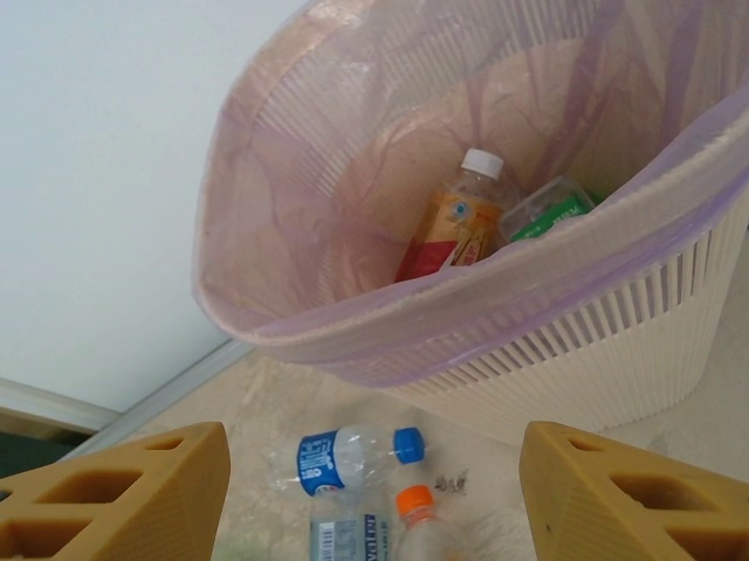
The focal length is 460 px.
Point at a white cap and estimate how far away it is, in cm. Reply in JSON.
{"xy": [482, 163], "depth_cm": 35.2}
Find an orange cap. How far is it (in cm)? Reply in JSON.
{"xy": [417, 497], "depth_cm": 37.2}
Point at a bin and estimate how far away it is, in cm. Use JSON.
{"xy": [583, 326], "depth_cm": 18.3}
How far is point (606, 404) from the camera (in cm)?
29.2
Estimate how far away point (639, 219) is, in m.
0.122
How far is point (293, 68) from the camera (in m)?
0.310
